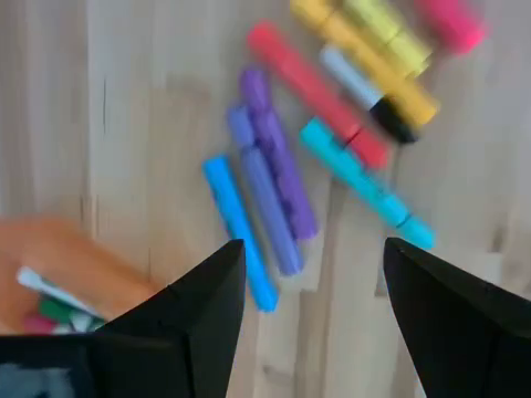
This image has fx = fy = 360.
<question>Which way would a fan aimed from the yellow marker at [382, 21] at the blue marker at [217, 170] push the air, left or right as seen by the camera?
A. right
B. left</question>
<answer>B</answer>
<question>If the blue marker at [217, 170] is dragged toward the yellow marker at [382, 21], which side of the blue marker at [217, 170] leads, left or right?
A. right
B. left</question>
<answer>A</answer>
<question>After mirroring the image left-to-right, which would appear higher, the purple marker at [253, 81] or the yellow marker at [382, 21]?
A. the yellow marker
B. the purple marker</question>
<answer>A</answer>
